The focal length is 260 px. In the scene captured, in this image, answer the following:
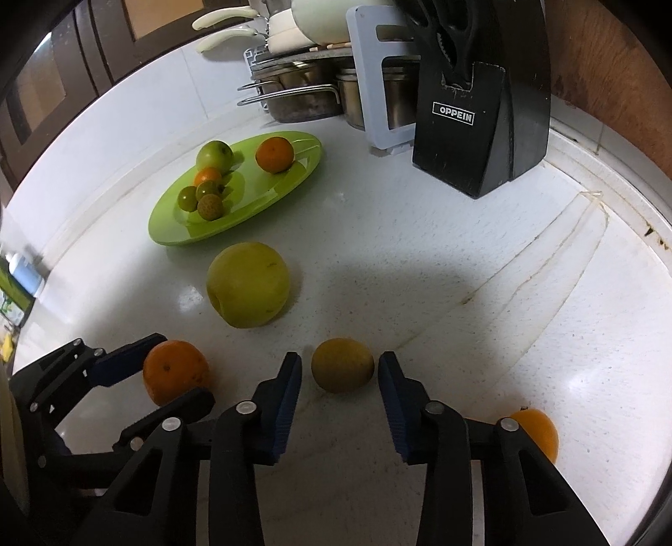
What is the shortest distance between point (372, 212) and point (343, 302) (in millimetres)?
85

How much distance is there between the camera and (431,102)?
16.9cm

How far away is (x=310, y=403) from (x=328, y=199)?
0.551 feet

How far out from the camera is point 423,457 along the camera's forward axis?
65 mm

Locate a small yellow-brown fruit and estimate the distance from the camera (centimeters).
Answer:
[342,364], 11.0 centimeters

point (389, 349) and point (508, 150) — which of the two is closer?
point (389, 349)

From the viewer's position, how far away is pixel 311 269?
0.18 m

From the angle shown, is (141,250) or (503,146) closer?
(503,146)

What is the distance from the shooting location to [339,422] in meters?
0.12

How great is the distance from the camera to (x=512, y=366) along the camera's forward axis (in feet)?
0.37

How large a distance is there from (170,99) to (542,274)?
2.174 ft

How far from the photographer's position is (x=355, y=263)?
172 mm

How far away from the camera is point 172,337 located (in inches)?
6.35

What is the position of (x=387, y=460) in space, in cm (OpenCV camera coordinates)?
(2.2, 8.1, 10.0)

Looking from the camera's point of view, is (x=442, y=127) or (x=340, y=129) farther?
(x=340, y=129)

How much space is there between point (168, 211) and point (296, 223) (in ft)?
0.59

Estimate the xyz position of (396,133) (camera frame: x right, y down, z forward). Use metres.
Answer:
(0.059, -0.163, 0.234)

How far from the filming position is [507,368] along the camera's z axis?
11.4cm
